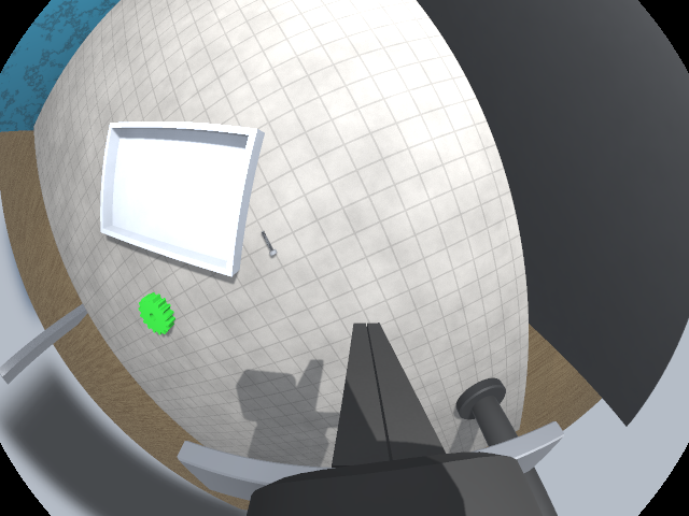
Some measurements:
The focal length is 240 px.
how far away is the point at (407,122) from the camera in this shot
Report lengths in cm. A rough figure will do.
20 centimeters from the camera.
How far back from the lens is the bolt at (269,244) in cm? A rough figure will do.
About 24 centimeters from the camera.
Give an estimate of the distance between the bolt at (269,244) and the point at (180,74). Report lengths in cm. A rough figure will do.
Just about 23 centimeters.
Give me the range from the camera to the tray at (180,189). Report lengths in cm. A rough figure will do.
Maybe 22 centimeters.
